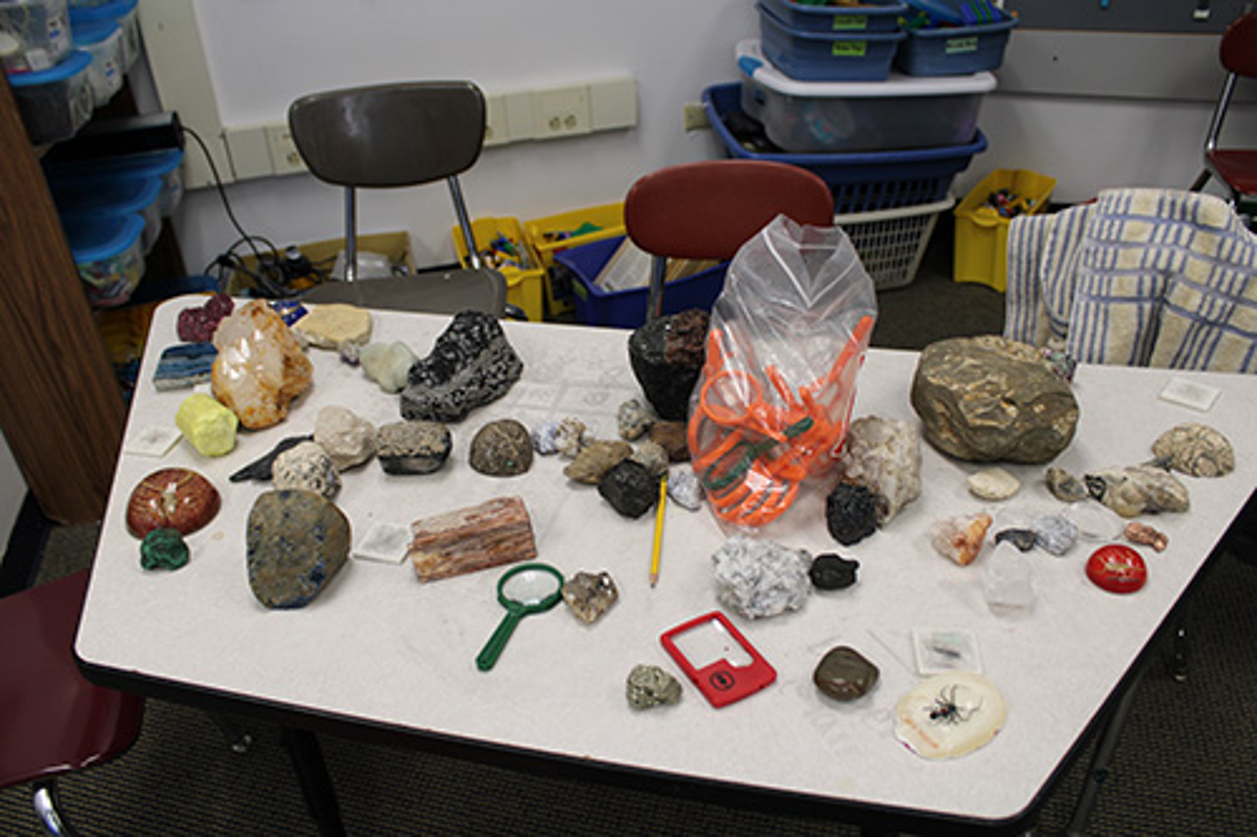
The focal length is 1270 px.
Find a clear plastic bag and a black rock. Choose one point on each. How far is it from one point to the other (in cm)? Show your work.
Clear plastic bag: at (780, 370), depth: about 138.1 cm
Black rock: at (461, 370), depth: about 151.9 cm
Difference across the image: about 36.7 cm
Depth difference = 151.9 - 138.1 = 13.8 cm
Distance = sqrt(difference across the image^2 + depth difference^2) = sqrt(36.7^2 + 13.8^2) = 39.2 cm
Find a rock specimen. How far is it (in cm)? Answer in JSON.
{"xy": [991, 400], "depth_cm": 137.7}
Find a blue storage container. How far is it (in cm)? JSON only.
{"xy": [858, 164], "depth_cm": 241.5}
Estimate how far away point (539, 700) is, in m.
1.201
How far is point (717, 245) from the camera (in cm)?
188.9
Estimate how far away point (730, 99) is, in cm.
266.5
